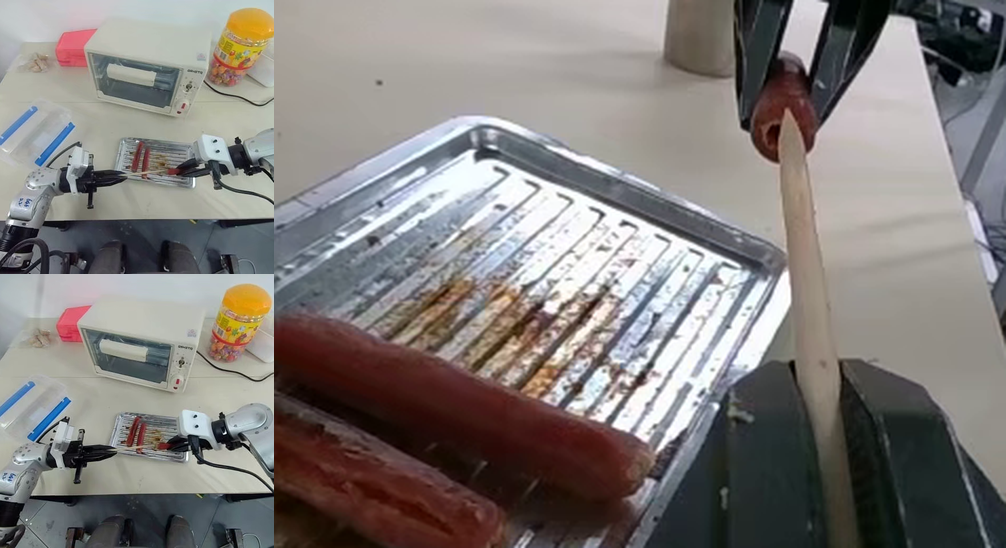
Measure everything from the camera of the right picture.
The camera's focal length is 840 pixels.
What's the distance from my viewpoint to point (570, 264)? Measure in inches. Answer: Looks like 10.9 inches.
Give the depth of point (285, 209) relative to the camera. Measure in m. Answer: Estimated at 0.261 metres.
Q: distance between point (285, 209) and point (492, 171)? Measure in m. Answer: It comes to 0.079 metres.
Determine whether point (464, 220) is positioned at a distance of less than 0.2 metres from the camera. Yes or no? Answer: No
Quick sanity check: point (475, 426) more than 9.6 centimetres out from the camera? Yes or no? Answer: Yes
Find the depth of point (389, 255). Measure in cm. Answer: Point (389, 255) sits about 25.9 centimetres away.
